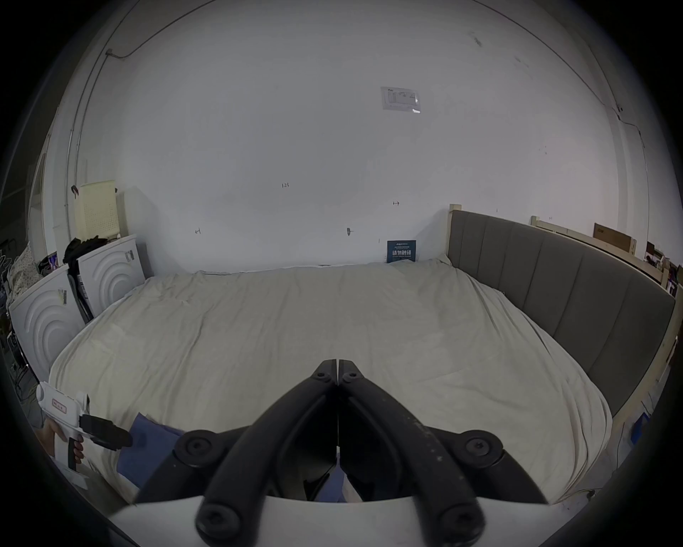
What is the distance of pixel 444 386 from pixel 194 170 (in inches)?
62.22

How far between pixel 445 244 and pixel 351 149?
782mm

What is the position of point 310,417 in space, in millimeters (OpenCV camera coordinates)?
(-12, 54, 63)

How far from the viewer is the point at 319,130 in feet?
3.015

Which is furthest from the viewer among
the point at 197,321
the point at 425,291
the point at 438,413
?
the point at 425,291

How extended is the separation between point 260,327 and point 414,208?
100.1 cm

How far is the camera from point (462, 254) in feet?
2.938

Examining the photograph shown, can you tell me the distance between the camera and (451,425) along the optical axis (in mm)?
265

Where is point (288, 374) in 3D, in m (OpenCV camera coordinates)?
(-0.120, 0.228, 0.411)

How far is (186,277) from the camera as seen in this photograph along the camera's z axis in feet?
3.300

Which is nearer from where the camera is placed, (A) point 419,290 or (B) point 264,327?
(B) point 264,327

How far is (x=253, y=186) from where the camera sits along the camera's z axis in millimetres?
1018

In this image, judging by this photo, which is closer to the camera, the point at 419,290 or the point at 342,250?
the point at 419,290

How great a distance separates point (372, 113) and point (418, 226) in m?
0.711

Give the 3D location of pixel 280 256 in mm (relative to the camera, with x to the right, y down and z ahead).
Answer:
(-369, -104, 1169)

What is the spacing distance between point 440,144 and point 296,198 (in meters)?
0.908

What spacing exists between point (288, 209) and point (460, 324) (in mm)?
996

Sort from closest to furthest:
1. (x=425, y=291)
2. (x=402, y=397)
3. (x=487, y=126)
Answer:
1. (x=402, y=397)
2. (x=425, y=291)
3. (x=487, y=126)

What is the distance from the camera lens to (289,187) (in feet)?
3.387

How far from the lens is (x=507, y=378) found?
0.316 m

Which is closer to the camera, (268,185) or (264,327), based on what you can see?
(264,327)

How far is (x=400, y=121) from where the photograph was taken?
898 millimetres

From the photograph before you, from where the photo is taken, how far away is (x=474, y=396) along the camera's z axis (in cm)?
30.8
